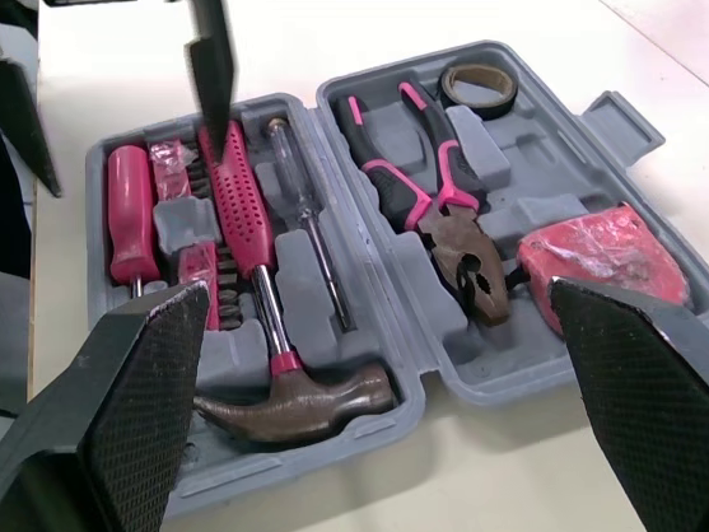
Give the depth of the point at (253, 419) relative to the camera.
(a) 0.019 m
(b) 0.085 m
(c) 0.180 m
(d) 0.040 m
c
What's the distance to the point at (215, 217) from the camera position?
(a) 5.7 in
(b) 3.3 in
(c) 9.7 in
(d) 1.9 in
c
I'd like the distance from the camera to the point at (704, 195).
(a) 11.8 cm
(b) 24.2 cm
b
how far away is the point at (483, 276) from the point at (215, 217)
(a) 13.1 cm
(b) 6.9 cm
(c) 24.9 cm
a
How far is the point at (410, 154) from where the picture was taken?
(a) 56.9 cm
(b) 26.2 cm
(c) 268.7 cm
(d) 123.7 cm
b
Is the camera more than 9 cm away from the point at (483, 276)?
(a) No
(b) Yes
b
